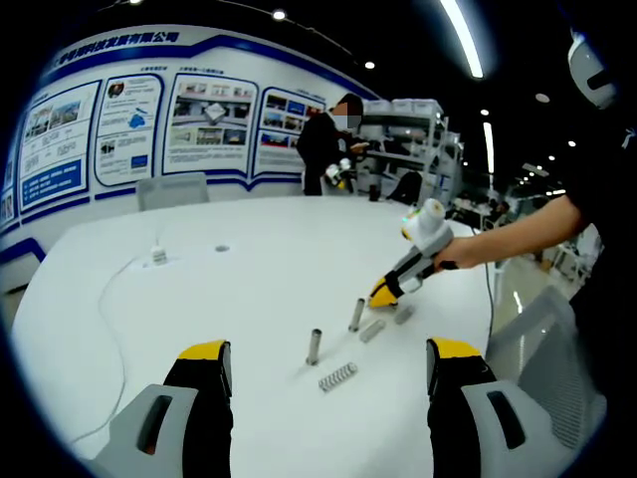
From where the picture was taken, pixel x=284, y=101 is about 206 cm away.
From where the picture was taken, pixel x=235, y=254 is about 49 cm away.
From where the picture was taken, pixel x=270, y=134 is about 215 cm away.
